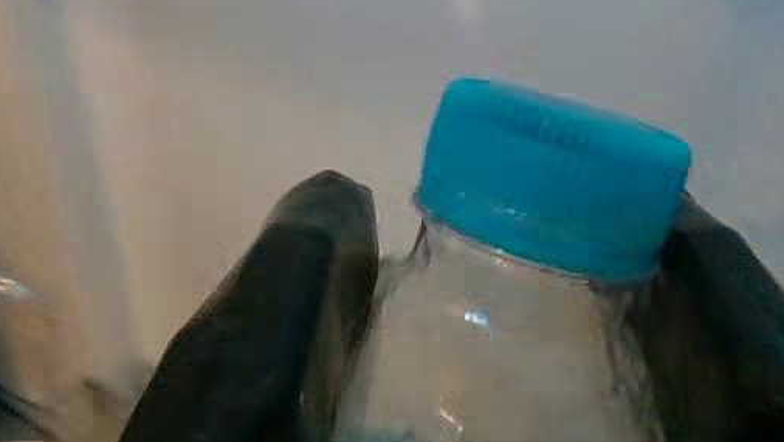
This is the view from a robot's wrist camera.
If the image is read out row by row starting from the top, is the bottle at pixel (513, 372) reached before the blue cap at pixel (555, 182)?
=> no
If fog creeps into the image from the top edge, which of the blue cap at pixel (555, 182) or the bottle at pixel (513, 372) is swallowed first?
=> the blue cap
If x were measured leftward from the right edge, which of the blue cap at pixel (555, 182) and the image centre would have the higher x, the centre or the object?
=> the centre
